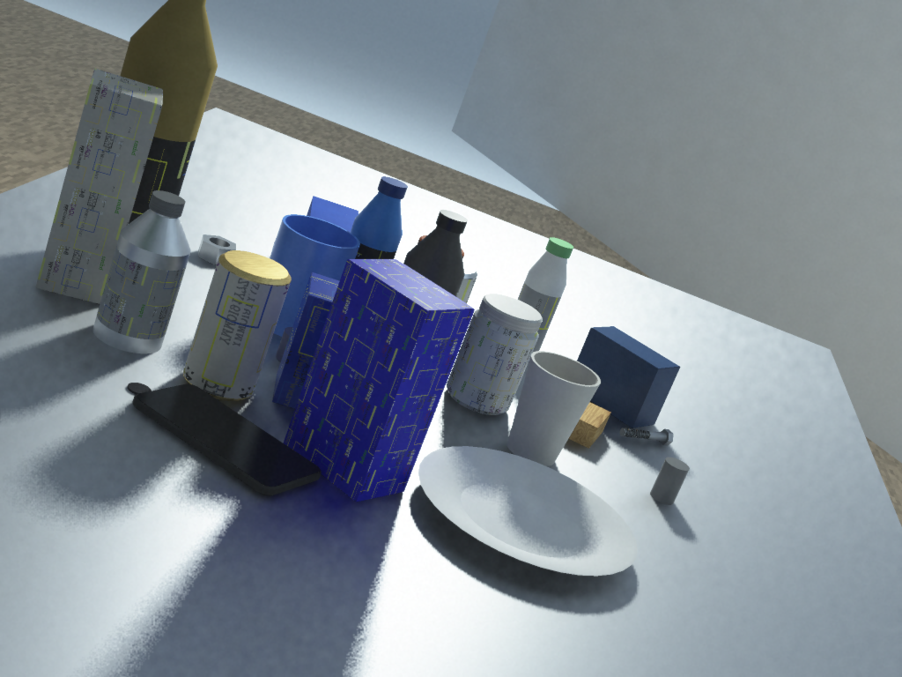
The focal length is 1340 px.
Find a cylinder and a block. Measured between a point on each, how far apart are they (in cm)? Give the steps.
Cylinder: pixel (669, 480), depth: about 132.9 cm
Block: pixel (627, 375), depth: about 150.3 cm
Gap in the image plane: about 10.1 cm
Depth gap = 150.3 - 132.9 = 17.4 cm
Total distance = sqrt(gap in the image plane^2 + depth gap^2) = sqrt(10.1^2 + 17.4^2) = 20.1 cm
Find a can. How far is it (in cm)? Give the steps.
Position in the image: (236, 324)
Opposite edges: (212, 396), (259, 255)
Size in pixels = sqrt((259 - 212)^2 + (396 - 255)^2) = 149 px
Physical size: about 13.2 cm
Depth = focal length * physical size / size in pixels = 1340 * 13.2 / 149 = 118.7 cm
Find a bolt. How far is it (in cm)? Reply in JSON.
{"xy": [659, 436], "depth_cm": 148.0}
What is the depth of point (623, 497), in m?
1.315
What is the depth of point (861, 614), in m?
1.260
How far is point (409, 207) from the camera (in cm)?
204.4
